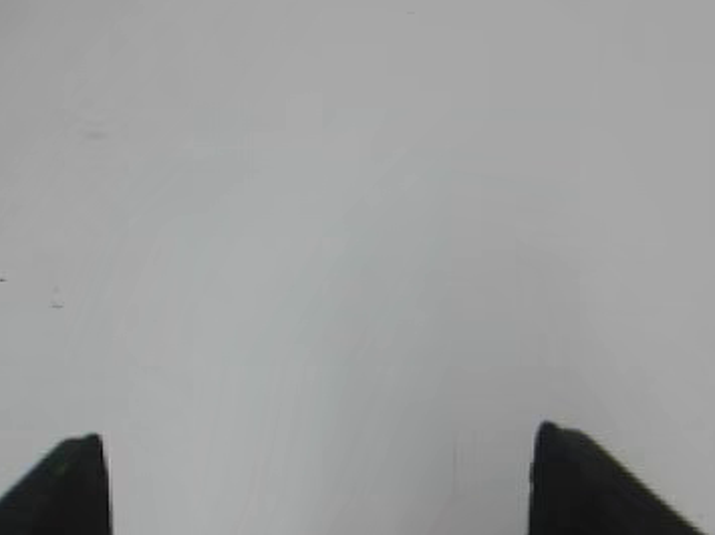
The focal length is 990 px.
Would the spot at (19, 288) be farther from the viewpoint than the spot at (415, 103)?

No.

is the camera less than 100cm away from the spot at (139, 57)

Yes.

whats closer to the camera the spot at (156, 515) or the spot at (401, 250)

spot at (156, 515)

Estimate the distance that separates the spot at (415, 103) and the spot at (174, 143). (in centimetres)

11.6

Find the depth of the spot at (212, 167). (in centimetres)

45.2

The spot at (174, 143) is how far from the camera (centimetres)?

46.1

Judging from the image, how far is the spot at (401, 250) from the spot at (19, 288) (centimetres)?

16.2

